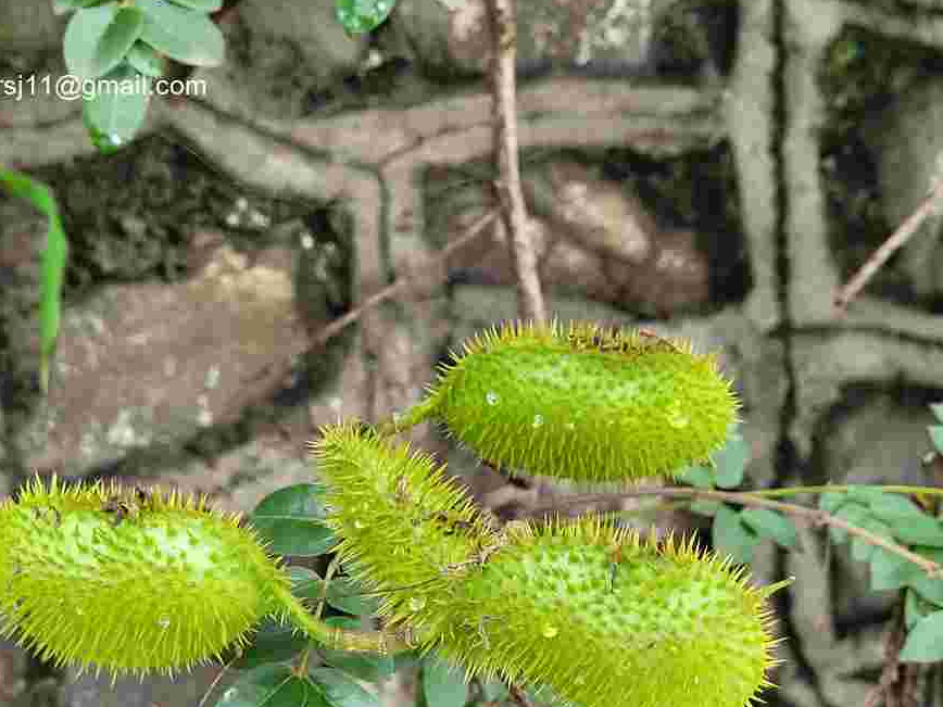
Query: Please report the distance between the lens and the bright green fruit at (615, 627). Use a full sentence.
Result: The bright green fruit at (615, 627) sits 33 cm from the camera.
